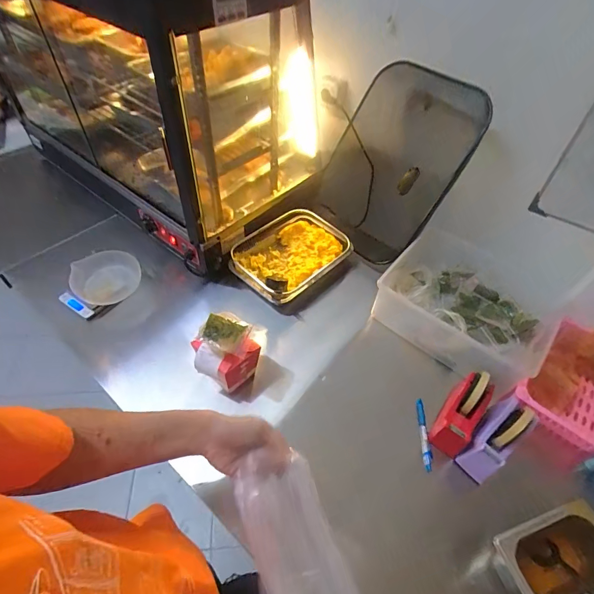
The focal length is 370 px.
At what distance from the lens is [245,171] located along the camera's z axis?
983mm

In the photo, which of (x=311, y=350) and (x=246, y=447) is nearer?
(x=246, y=447)

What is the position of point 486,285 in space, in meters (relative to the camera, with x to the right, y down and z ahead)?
(0.495, -0.031, 0.968)

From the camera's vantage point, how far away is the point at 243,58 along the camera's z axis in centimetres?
78.9

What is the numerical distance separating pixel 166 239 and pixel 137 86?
34.8cm

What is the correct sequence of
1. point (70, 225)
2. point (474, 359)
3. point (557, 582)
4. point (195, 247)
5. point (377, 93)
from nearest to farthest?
point (557, 582), point (474, 359), point (195, 247), point (377, 93), point (70, 225)

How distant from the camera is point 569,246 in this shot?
870 mm

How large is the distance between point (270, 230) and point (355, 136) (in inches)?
15.53

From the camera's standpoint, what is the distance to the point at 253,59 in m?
0.811

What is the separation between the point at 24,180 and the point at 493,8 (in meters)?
1.570

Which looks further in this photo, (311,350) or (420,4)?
(420,4)

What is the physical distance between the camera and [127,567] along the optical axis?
0.284 metres

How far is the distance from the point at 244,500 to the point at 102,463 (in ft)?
0.573

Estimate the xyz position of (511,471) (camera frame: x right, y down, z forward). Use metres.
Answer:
(0.453, 0.367, 0.782)

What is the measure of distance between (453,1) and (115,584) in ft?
4.830

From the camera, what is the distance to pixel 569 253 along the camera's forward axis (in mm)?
876

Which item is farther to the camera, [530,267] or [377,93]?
[377,93]

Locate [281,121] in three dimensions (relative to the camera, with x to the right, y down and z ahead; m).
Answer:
(-0.045, -0.511, 1.083)

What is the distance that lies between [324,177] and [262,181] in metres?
0.194

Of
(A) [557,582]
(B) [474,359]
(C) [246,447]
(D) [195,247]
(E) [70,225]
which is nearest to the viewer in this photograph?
(C) [246,447]

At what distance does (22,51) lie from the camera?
92.8 cm

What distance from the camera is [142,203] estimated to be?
0.928m

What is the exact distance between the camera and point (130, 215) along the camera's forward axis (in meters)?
0.989
